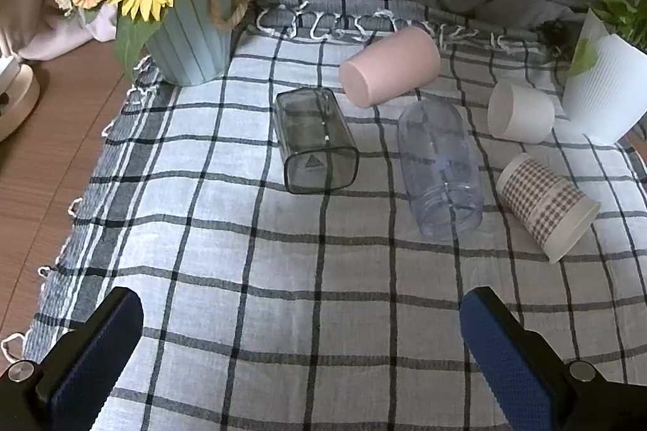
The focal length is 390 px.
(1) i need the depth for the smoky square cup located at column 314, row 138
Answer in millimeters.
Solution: 327 mm
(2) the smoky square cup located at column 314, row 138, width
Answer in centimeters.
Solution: 6.4 cm
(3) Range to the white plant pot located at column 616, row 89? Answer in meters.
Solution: 0.340 m
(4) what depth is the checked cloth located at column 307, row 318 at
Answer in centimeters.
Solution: 28.6 cm
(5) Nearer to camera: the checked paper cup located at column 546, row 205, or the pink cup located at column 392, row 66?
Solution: The checked paper cup
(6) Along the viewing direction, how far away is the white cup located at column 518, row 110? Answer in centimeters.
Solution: 36.0 cm
